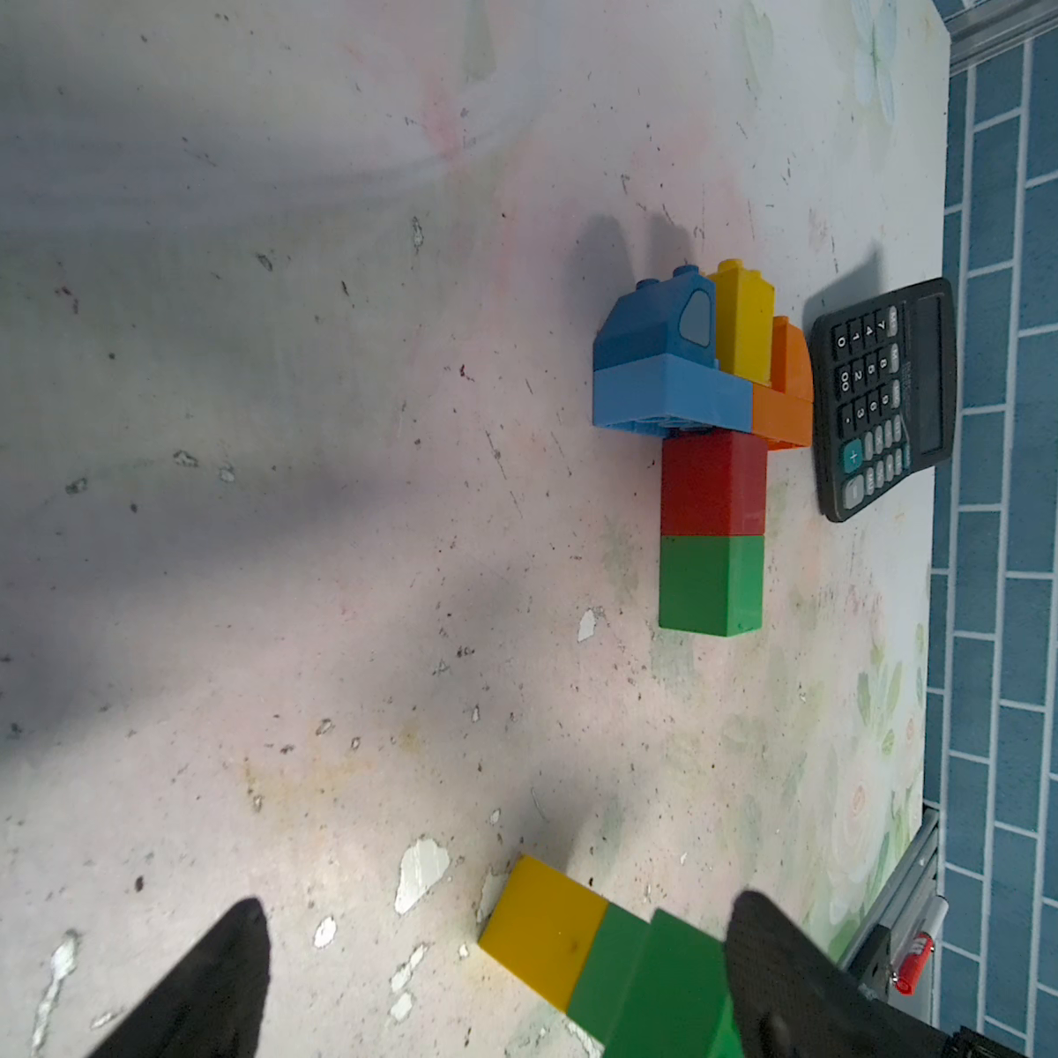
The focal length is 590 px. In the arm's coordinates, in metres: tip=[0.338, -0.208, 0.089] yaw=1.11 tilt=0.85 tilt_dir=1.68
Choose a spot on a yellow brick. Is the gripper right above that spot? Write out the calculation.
Yellow brick: pixel (539, 935)
Where the gripper would land: (291, 769)
Gap right in the picture ≈ 0.070 m
Gap up in the picture ≈ -0.061 m
Picture right, in the arm's axes = (cos(yaw), sin(yaw)) = (cos(1.11), sin(1.11)) = (0.445, 0.896)
Picture up, in the arm's axes = (-sin(yaw), cos(yaw)) = (-0.896, 0.445)
Move = gap right * picture right + gap up * picture up = 0.070 * (0.445, 0.896) + (-0.061) * (-0.896, 0.445) = (0.086, 0.036) m
Goal = tip + move = (0.338, -0.208) + (0.086, 0.036) = (0.424, -0.172) m
Distance to move = sqrt(0.086^2 + 0.036^2) = 0.093 m
Lined up (within 0.02 m)? 0.093 >= 0.02, so no
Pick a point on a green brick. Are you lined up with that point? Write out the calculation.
Green brick: pixel (709, 567)
Where the gripper would land: (291, 769)
Gap right in the picture ≈ 0.164 m
Gap up in the picture ≈ 0.042 m
Picture right, in the arm's axes = (cos(yaw), sin(yaw)) = (cos(1.11), sin(1.11)) = (0.445, 0.896)
Picture up, in the arm's axes = (-sin(yaw), cos(yaw)) = (-0.896, 0.445)
Move = gap right * picture right + gap up * picture up = 0.164 * (0.445, 0.896) + 0.042 * (-0.896, 0.445) = (0.035, 0.166) m
Goal = tip + move = (0.338, -0.208) + (0.035, 0.166) = (0.373, -0.042) m
Distance to move = sqrt(0.035^2 + 0.166^2) = 0.170 m
Lined up (within 0.02 m)? 0.170 >= 0.02, so no
